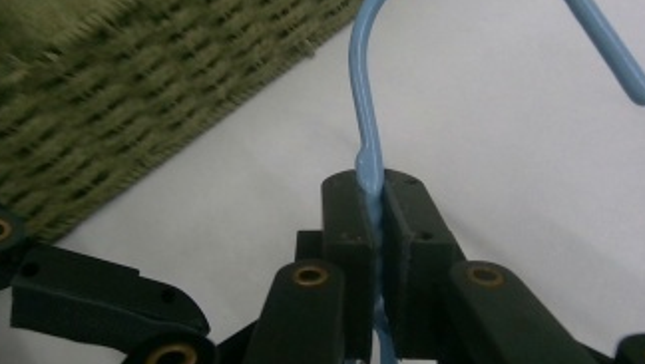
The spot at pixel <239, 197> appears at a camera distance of 0.190 m.
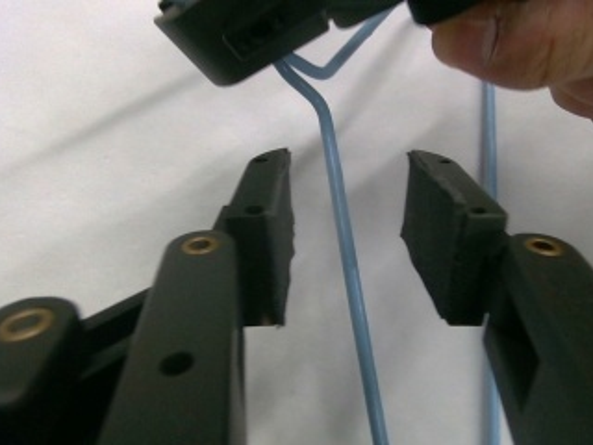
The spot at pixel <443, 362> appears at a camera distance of 0.150 m.
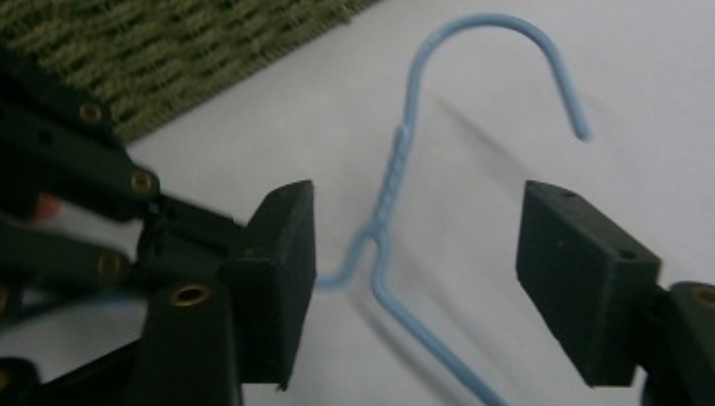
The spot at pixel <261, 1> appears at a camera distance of 0.203 m.
